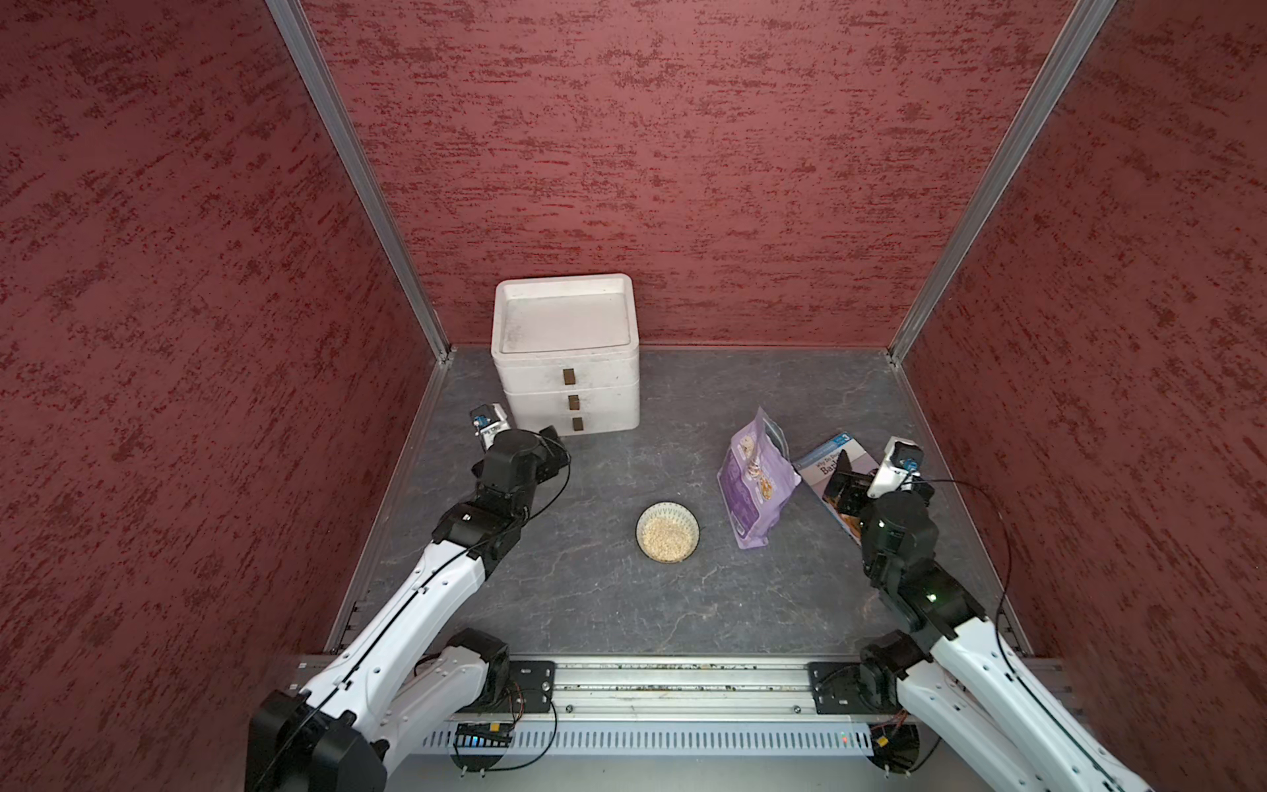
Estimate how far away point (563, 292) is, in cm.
98.1
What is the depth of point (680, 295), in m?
1.135
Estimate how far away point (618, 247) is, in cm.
103.7
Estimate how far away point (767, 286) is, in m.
1.120
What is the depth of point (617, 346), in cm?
88.7
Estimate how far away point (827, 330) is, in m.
1.222
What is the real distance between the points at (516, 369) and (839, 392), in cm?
75.2
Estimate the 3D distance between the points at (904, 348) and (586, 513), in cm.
90.8
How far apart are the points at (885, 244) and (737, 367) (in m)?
0.425
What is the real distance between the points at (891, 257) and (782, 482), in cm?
62.3
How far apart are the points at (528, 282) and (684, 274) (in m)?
0.353
